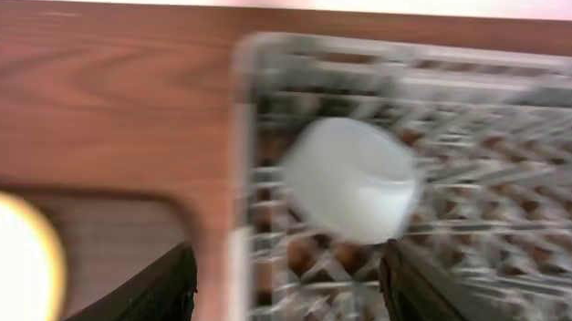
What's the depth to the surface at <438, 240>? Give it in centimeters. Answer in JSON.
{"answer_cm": 31.7}
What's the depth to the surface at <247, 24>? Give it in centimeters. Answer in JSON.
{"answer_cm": 36.8}
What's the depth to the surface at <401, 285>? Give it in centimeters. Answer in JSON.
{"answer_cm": 8.0}
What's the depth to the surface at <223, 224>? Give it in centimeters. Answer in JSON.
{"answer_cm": 30.3}
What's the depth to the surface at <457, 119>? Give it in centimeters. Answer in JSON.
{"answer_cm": 36.2}
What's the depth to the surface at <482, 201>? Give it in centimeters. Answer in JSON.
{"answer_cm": 33.8}
